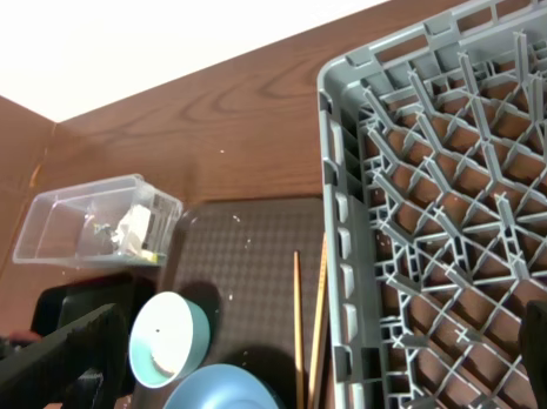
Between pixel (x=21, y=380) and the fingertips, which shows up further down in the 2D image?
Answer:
Pixel (x=21, y=380) is further down in the 2D image.
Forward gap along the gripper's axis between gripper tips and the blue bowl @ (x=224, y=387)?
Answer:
It's 257 mm.
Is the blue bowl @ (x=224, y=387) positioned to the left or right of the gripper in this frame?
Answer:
Going by the photo, left.
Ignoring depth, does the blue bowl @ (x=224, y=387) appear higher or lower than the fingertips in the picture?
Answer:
The blue bowl @ (x=224, y=387) is lower in the picture.
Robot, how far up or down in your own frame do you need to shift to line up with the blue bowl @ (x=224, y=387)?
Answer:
Should be 341 mm down.
